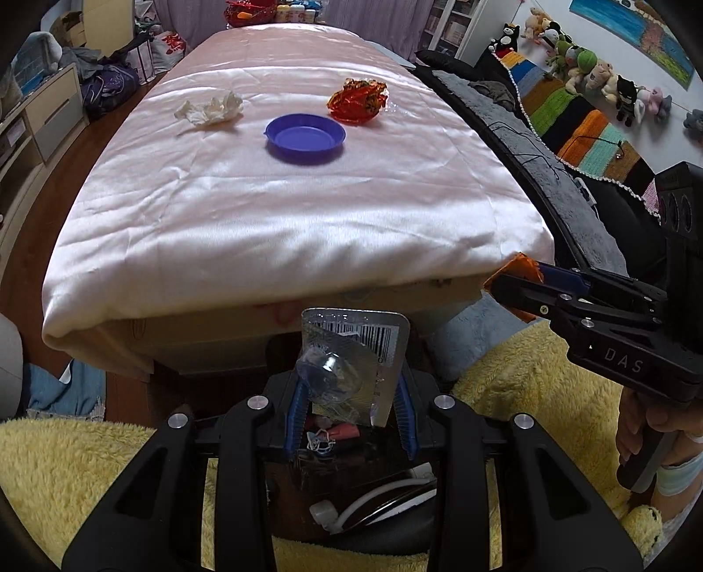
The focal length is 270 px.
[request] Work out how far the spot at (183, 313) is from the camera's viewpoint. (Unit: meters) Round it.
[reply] The z-distance from the camera to the spot at (183, 313) is 0.16 meters.
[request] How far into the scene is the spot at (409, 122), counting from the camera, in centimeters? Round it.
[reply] From the viewpoint of this photo, the spot at (409, 122) is 31 centimeters away.
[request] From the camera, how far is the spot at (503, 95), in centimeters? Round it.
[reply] From the viewpoint of this photo, the spot at (503, 95) is 111 centimeters away.
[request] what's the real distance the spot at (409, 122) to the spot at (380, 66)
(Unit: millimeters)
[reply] The straight-line distance between the spot at (409, 122) and the spot at (380, 66) is 283 millimeters.
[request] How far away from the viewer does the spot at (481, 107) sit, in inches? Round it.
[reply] Looking through the camera, the spot at (481, 107) is about 40 inches away.
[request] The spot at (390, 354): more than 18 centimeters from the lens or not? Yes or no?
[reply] No
